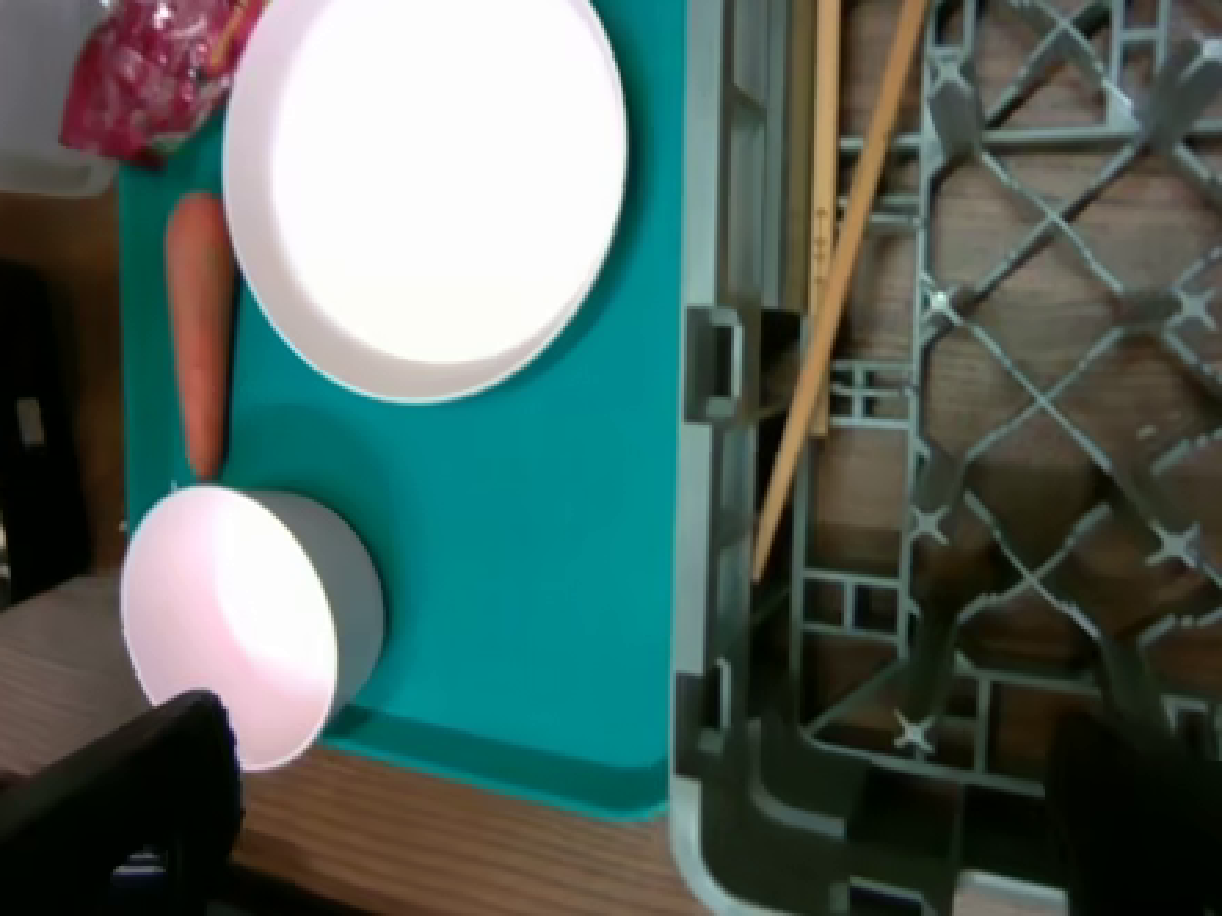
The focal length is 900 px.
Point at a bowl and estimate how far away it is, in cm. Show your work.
Position in the image: (252, 597)
Endpoints: (136, 529), (357, 690)
Span in pixels = √((357 - 136)² + (690 - 529)²) = 273 px
Actual span ≈ 12.0 cm
Depth = focal length × actual span / span in pixels = 900 × 12.0 / 273 = 39.6 cm
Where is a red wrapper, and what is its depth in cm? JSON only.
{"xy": [161, 51], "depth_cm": 38.8}
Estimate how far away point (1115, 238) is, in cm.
27.3
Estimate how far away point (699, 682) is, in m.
0.24
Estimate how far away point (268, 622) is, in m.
0.42
